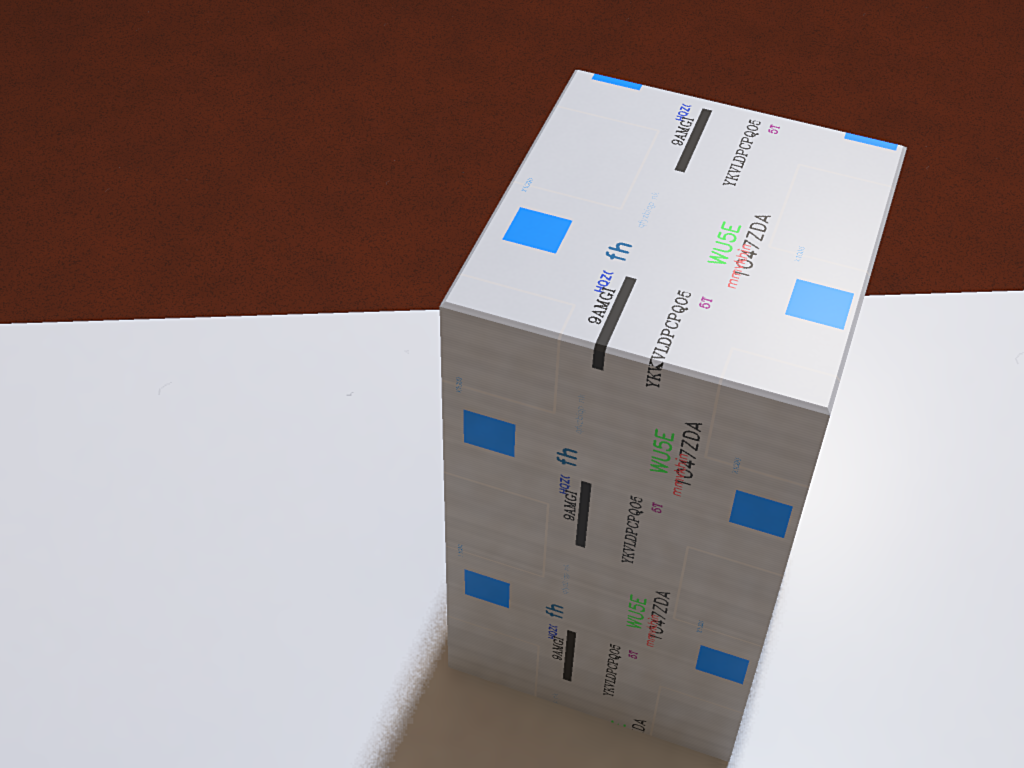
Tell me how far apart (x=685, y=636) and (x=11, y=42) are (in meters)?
1.506

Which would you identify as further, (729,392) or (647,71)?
(647,71)

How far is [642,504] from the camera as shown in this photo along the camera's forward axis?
260 millimetres

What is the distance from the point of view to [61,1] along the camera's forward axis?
1.651 metres

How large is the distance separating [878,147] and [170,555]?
0.196 metres

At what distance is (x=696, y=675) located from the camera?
295 mm

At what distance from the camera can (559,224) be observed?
0.255 meters

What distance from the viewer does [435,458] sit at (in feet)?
1.225

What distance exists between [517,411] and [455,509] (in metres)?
0.038

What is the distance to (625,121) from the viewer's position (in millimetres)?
275

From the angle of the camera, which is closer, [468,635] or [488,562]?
[488,562]

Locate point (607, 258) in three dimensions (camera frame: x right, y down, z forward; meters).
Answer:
(0.017, -0.022, 0.249)

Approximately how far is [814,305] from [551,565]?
3.13 inches

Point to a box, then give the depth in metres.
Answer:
(647, 398), 0.239 metres

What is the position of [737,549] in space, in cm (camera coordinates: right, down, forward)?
(4.2, 3.1, 26.0)

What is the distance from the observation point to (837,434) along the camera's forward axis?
0.382m

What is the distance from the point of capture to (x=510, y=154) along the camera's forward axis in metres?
1.479

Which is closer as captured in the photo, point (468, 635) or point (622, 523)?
point (622, 523)
